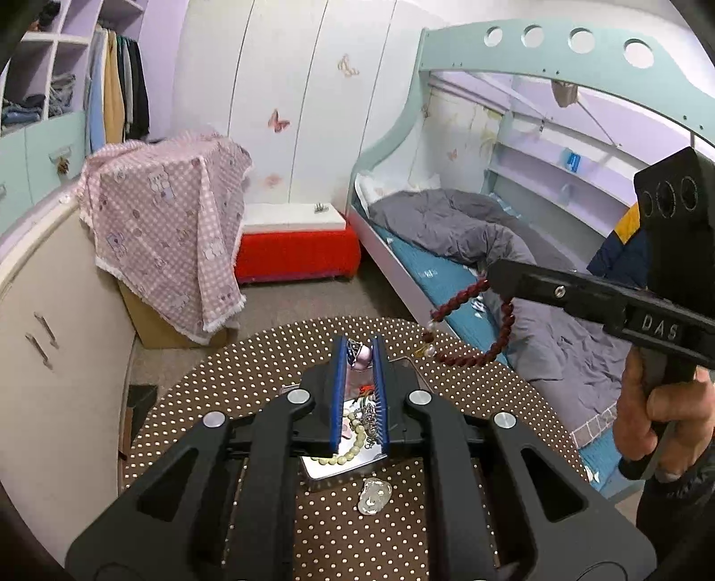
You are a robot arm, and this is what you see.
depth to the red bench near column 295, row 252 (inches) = 55.5
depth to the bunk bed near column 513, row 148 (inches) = 64.3
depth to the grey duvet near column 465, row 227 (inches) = 48.3
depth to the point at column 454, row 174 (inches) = 73.2
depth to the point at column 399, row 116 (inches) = 58.8
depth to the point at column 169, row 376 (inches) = 35.4
